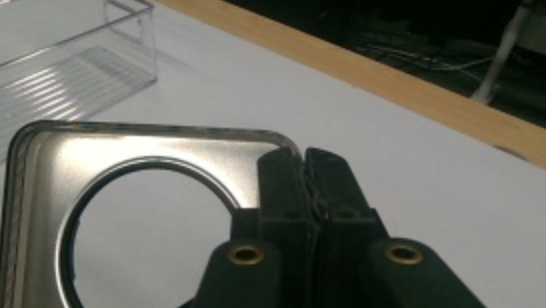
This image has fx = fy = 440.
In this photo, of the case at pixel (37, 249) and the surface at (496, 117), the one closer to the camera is the case at pixel (37, 249).
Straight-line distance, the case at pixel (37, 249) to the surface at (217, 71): three hundred fifty-two millimetres.
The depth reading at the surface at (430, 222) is three hundred nine millimetres.
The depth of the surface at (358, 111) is four hundred two millimetres.
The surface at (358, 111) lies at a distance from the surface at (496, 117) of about one hundred fifty-five millimetres.
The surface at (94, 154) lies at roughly ninety-nine millimetres from the camera.
